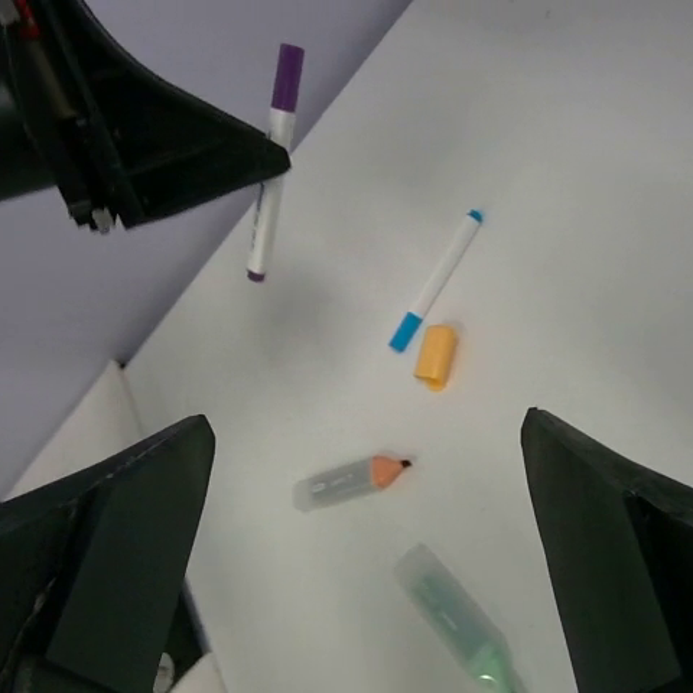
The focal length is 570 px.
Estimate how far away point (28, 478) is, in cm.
71.4
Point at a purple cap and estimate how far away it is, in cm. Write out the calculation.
Position in the image: (289, 57)
Edge pixels: (283, 109), (292, 45)
Apparent span = √((292 - 283)² + (109 - 45)²) = 65 px
True span ≈ 2.9 cm
Depth = focal length · true span / apparent span = 570 · 2.9 / 65 = 25.4 cm
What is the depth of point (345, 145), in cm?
57.6
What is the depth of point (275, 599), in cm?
42.0
